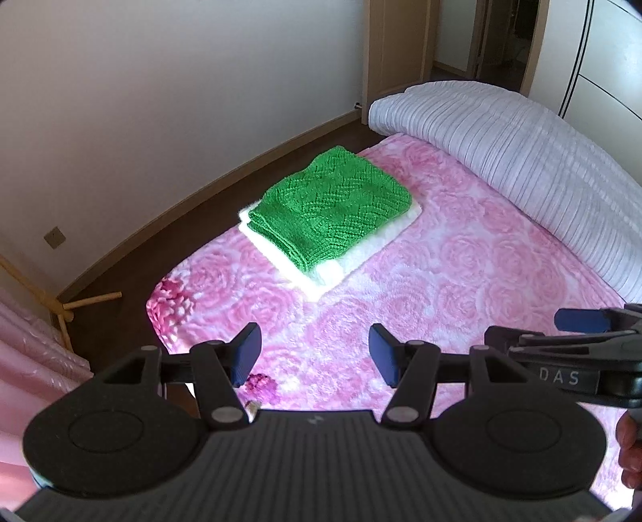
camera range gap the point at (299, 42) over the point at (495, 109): 17.0 inches
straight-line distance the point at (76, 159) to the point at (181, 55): 22.2 inches
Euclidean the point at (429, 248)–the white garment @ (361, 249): 6.2 inches
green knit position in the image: (331, 209)
